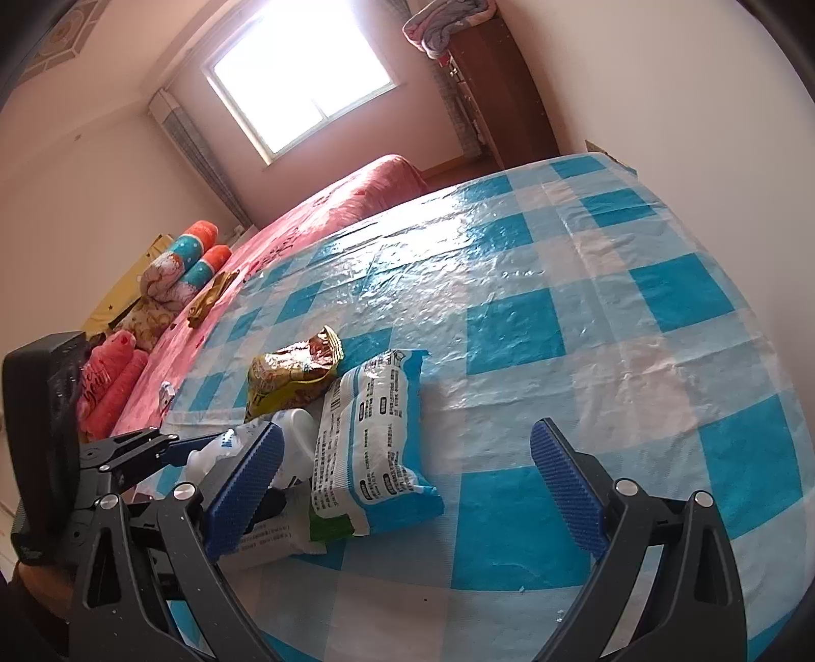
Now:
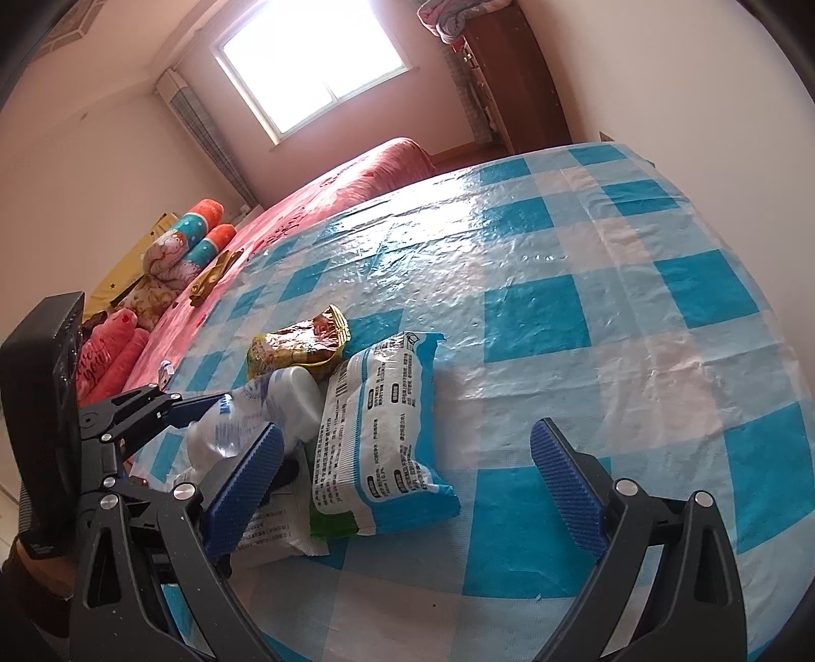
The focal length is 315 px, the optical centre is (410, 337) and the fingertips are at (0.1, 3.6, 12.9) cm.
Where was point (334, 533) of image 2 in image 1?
[332, 535]
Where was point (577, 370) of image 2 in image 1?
[553, 377]
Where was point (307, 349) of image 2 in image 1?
[303, 367]
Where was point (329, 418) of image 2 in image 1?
[325, 430]
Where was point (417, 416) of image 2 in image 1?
[404, 426]
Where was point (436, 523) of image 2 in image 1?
[423, 522]
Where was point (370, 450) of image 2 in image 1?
[361, 457]
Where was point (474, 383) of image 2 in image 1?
[458, 394]
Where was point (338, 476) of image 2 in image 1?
[334, 482]
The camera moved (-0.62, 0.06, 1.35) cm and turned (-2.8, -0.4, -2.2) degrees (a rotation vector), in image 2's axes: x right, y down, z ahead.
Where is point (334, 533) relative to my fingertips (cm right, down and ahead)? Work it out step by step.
In image 1: (332, 535)
Lens distortion: too large to triangulate
Depth: about 11.6 cm
Right of the camera: about -3.4 cm
Down from the camera: about 8.7 cm
Offset = (right, down, depth) - fingertips = (-3.4, 8.7, 11.6) - (0.1, 3.6, 12.9) = (-3.5, 5.1, -1.3) cm
Is that point where the fingertips would close? no
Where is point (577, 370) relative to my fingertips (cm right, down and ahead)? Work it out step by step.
In image 1: (553, 377)
Lens distortion: too large to triangulate
Depth: about 13.0 cm
Right of the camera: about 7.7 cm
Down from the camera: about 1.5 cm
Offset = (right, down, depth) - fingertips = (7.7, 1.5, 13.0) - (0.1, 3.6, 12.9) = (7.6, -2.1, 0.1) cm
Is that point where the fingertips would close? no
